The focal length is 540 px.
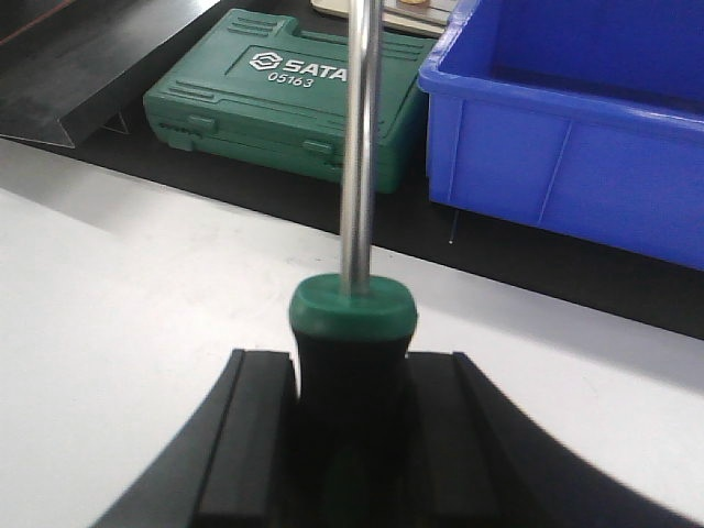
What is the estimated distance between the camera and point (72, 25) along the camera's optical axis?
3.095 ft

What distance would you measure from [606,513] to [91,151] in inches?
32.56

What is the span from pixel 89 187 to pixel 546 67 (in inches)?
26.03

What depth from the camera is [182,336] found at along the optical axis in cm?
57.7

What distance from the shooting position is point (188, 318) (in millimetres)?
592

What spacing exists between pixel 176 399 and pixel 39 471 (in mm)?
126

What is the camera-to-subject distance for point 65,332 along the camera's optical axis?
584 millimetres

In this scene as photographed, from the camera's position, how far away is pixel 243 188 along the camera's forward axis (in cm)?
70.3

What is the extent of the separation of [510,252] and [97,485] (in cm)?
46.4

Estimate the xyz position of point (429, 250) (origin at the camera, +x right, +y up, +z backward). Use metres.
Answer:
(0.089, -0.006, -0.633)

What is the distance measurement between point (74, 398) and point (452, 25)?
1.751 ft

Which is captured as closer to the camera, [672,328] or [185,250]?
[672,328]

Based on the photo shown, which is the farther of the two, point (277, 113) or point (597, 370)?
point (277, 113)

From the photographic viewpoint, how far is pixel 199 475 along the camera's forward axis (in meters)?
0.076

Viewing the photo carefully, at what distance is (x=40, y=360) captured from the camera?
56.2cm

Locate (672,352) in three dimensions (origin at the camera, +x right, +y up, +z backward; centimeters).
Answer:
(31.6, -10.6, -54.5)

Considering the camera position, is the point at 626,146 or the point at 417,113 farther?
the point at 417,113

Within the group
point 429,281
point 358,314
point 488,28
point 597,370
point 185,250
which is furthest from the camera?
point 488,28

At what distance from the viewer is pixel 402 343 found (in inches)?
3.96

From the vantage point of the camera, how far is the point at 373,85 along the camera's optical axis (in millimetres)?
101

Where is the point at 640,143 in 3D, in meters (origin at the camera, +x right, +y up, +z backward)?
(0.253, 0.090, -0.485)

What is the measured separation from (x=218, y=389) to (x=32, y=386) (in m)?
0.543

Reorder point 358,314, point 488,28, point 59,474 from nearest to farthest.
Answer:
1. point 358,314
2. point 59,474
3. point 488,28
